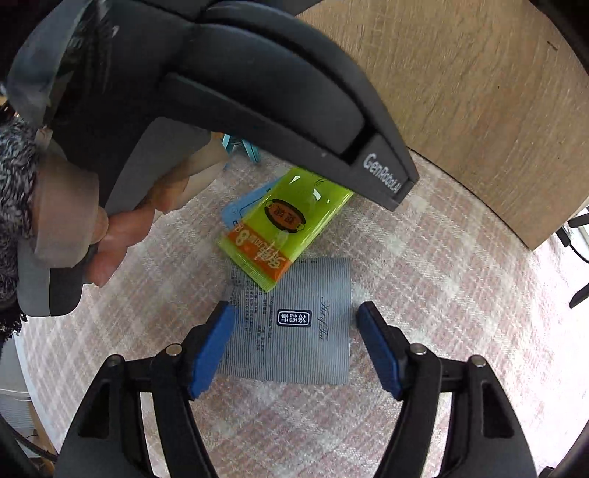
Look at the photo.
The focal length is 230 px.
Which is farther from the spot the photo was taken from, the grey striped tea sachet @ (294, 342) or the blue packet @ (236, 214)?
the blue packet
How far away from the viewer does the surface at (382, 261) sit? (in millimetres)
131 mm
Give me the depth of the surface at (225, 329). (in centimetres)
10 cm
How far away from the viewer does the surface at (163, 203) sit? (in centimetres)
7 cm
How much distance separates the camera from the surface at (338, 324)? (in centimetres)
12 cm
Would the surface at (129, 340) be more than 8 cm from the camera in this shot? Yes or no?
yes
